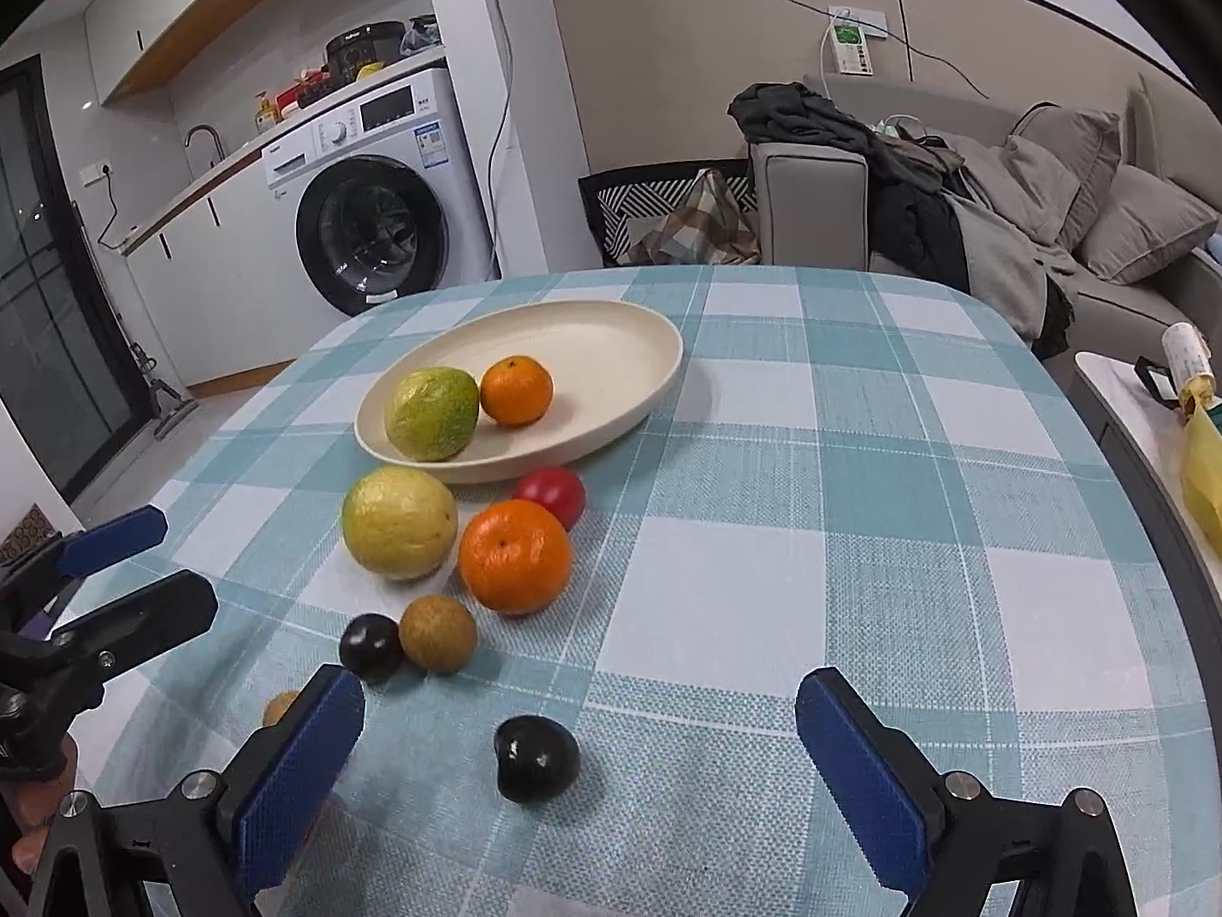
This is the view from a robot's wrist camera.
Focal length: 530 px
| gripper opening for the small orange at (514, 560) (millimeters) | 39 |
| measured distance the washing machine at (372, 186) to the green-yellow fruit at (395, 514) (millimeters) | 1268 |
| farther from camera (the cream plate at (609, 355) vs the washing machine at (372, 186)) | washing machine |
